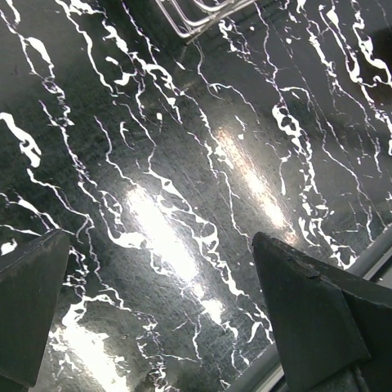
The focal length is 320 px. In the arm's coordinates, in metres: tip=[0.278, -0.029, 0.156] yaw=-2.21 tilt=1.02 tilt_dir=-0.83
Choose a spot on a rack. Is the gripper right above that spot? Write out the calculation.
Rack: pixel (189, 21)
Spot straight below the gripper: (116, 239)
Error right in the image ≈ 0.068 m
Error up in the image ≈ 0.225 m
Image right, in the arm's axes = (cos(yaw), sin(yaw)) = (cos(-2.21), sin(-2.21)) = (-0.597, -0.803)
Image up, in the arm's axes = (-sin(yaw), cos(yaw)) = (0.803, -0.597)
Move = error right × image right + error up × image up = 0.068 × (-0.597, -0.803) + 0.225 × (0.803, -0.597) = (0.140, -0.189) m
Target = tip + move = (0.278, -0.029) + (0.140, -0.189) = (0.418, -0.218) m
Distance to move = √(0.140² + (-0.189)²) = 0.235 m
Lined up (within 0.02 m)? 0.235 ≥ 0.02, so no
